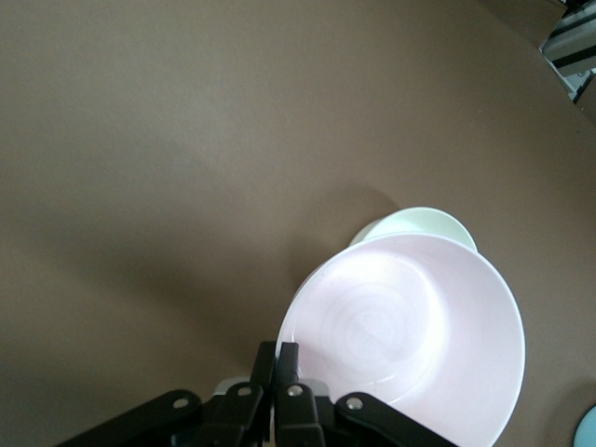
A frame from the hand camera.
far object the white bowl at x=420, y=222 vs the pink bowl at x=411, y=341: The white bowl.
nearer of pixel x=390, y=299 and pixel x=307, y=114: Pixel x=390, y=299.
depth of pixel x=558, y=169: 36.0 centimetres.
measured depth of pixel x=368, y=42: 29.3 centimetres.
